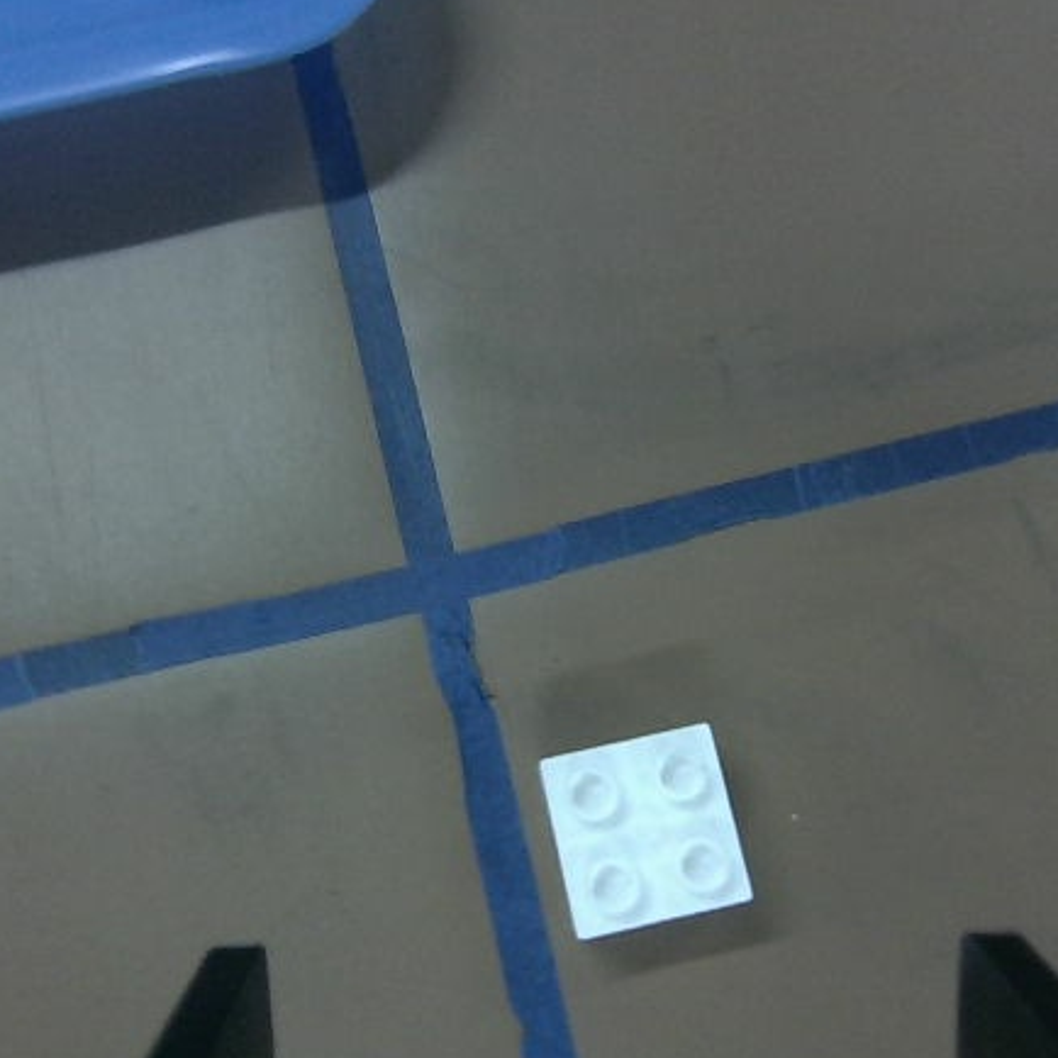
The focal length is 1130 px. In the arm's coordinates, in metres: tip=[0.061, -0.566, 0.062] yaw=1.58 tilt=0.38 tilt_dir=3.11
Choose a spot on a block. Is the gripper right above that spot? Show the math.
Block: at (647, 839)
Going straight down, the gripper lands at: (585, 943)
Gap right in the picture ≈ 0.010 m
Gap up in the picture ≈ 0.018 m
Picture right, in the arm's axes = (cos(yaw), sin(yaw)) = (cos(1.58), sin(1.58)) = (-0.009, 1.000)
Picture up, in the arm's axes = (-sin(yaw), cos(yaw)) = (-1.000, -0.009)
Move = gap right × picture right + gap up × picture up = 0.010 × (-0.009, 1.000) + 0.018 × (-1.000, -0.009) = (-0.018, 0.010) m
Goal = tip + move = (0.061, -0.566) + (-0.018, 0.010) = (0.043, -0.556) m
Length of the move = √((-0.018)² + 0.010²) = 0.021 m
Lined up (within 0.02 m)? 0.021 ≥ 0.02, so no
